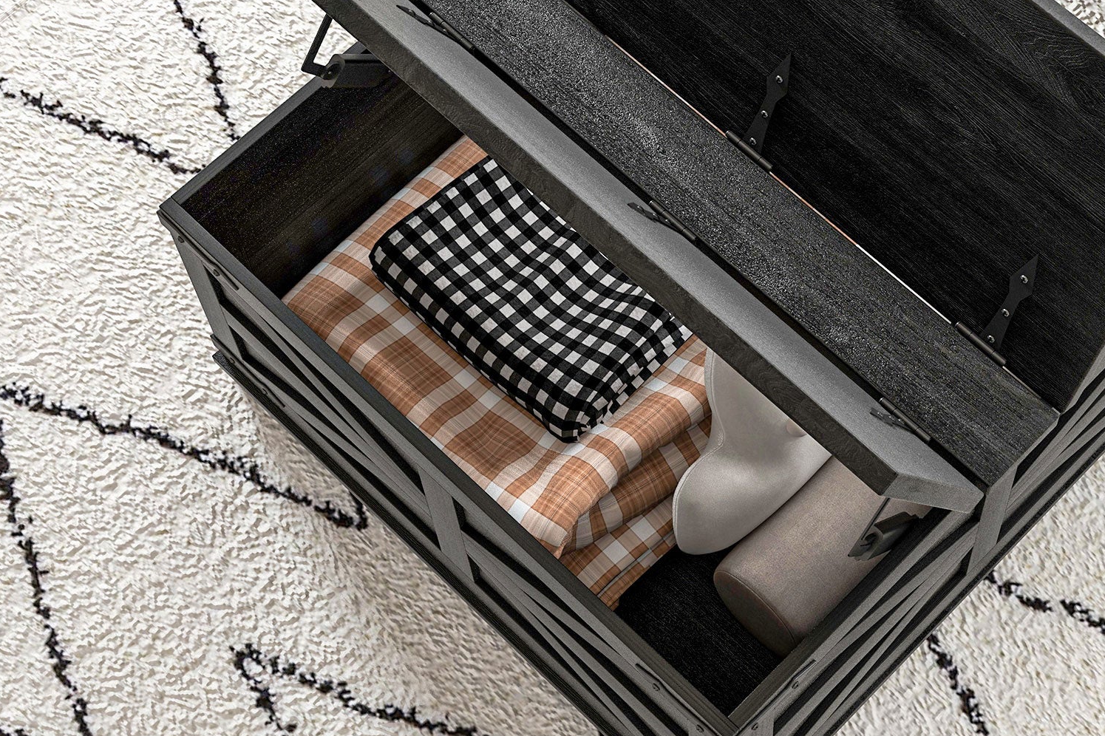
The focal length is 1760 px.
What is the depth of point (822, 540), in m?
1.57
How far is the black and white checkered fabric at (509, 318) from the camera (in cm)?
169.2
